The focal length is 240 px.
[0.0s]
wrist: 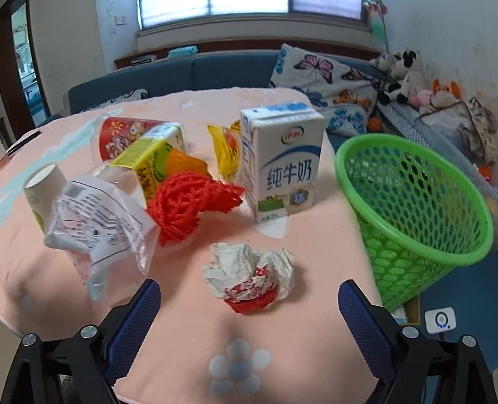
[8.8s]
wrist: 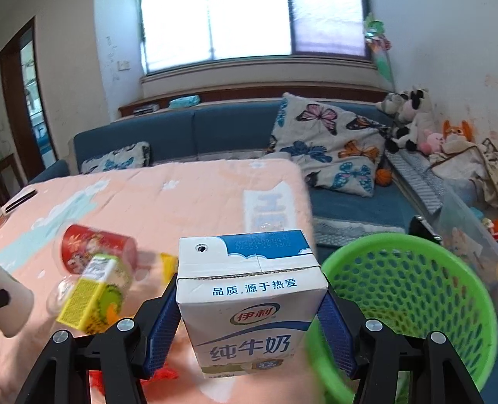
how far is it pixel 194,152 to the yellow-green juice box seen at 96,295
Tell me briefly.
approx 124.5 cm
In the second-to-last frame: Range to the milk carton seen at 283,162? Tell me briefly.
Close to 19.9 cm.
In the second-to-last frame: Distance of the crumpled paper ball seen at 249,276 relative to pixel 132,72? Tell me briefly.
Best guess: 158.6 cm.
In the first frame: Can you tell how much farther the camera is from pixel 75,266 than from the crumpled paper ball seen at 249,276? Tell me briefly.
Looks like 3.9 cm.
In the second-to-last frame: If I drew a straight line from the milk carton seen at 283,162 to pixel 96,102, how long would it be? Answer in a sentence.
I get 171.3 cm.
